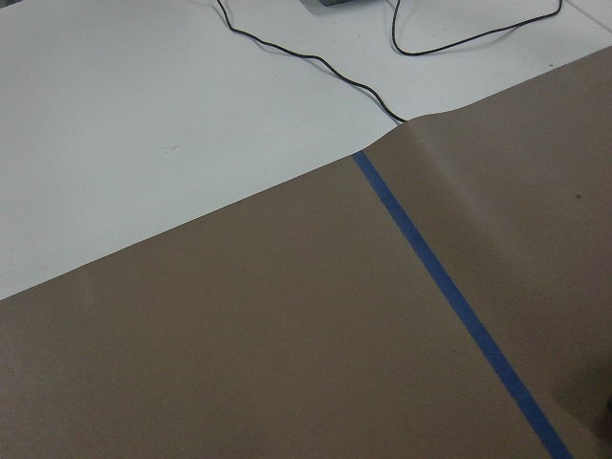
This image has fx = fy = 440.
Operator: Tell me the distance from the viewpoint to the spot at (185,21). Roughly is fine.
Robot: 69 centimetres
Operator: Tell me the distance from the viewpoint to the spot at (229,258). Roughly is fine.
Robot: 33 centimetres
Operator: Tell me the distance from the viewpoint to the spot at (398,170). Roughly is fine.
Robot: 35 centimetres
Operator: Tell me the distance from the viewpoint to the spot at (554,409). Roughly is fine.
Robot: 25 centimetres
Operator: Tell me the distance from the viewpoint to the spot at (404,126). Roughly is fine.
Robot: 37 centimetres
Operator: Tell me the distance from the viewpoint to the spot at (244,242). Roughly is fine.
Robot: 34 centimetres
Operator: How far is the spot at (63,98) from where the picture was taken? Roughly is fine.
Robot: 62 centimetres
